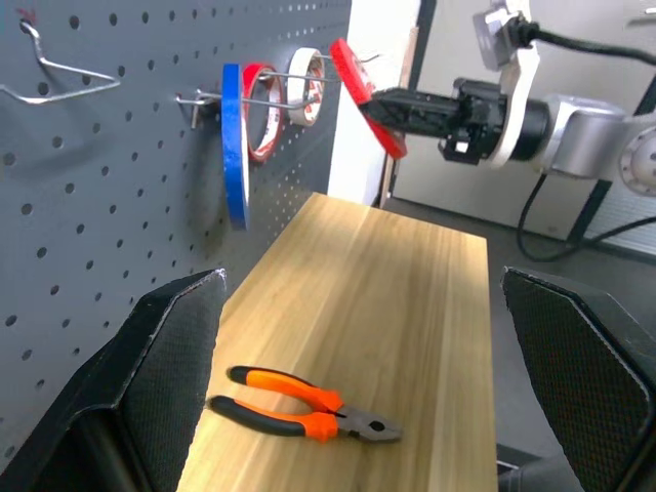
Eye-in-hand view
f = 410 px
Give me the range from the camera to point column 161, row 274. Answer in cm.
30
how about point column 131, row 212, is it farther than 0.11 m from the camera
Yes.
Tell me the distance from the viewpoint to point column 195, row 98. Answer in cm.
28
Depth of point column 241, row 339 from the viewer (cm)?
40
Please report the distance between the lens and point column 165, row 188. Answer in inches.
11
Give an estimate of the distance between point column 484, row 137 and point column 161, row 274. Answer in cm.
28
